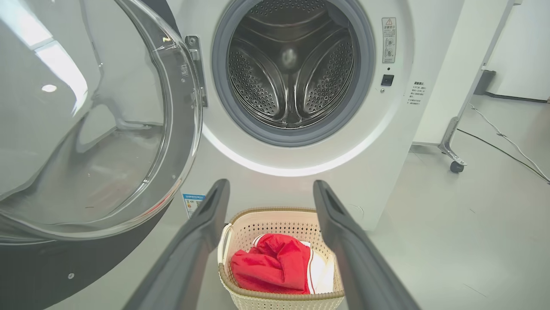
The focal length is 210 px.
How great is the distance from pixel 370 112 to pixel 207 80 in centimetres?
36.5

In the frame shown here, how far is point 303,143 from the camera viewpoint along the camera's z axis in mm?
522

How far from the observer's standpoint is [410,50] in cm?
39.0

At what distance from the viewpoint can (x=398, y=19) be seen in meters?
0.368

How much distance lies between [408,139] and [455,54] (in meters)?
0.749

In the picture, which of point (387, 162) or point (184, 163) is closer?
point (184, 163)

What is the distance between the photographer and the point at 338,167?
541mm

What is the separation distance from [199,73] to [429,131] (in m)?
1.175

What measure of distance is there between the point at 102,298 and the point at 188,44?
52.0 cm

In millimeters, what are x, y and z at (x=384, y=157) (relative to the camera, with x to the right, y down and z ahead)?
(269, -24, 513)

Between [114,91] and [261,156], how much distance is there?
0.330 metres

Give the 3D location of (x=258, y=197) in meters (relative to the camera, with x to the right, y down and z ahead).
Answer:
(-0.044, 0.081, 0.559)

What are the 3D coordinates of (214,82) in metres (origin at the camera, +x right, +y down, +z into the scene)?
(-0.133, -0.186, 0.459)

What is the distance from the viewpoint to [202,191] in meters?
0.603

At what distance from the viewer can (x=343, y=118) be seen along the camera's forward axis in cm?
47.8

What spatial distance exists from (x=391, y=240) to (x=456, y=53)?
2.790 ft

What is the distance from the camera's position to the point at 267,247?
20.58 inches

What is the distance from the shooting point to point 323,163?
0.539 metres

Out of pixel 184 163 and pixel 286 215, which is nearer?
pixel 184 163

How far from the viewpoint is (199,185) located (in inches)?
23.56

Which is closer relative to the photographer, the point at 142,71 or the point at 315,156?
the point at 142,71
